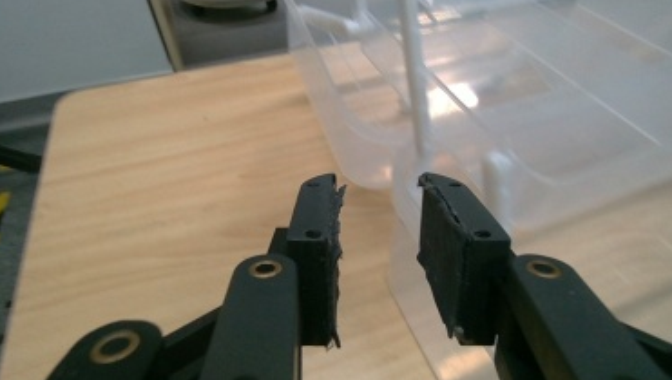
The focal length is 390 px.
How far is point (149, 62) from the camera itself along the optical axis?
1336 mm

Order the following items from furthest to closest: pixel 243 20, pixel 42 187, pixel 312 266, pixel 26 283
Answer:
pixel 243 20, pixel 42 187, pixel 26 283, pixel 312 266

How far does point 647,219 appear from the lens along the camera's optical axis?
0.309 metres

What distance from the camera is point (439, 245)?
0.292ft

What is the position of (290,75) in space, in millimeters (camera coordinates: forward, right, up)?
(438, -51, 129)

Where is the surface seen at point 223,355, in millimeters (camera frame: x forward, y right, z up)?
(51, -15, -22)

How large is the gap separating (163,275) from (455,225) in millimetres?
248

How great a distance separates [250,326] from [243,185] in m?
0.281

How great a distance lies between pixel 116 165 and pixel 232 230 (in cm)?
13.3

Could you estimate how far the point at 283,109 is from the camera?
15.63 inches

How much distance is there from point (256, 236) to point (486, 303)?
0.781 feet

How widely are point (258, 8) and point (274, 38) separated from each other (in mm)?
306

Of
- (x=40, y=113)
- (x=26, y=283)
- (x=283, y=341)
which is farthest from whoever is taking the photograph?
(x=40, y=113)

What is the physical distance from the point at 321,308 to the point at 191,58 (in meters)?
1.696

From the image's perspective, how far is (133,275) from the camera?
0.902ft

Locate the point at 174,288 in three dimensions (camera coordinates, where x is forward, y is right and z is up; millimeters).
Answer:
(269, -110, -67)

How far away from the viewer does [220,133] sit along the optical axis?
373 millimetres

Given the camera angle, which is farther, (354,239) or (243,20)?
(243,20)

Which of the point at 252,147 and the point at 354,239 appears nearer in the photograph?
the point at 354,239

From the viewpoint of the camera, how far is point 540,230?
302 mm

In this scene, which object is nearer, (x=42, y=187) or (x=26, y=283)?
(x=26, y=283)

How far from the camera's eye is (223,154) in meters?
0.354

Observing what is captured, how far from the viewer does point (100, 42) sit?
1237mm
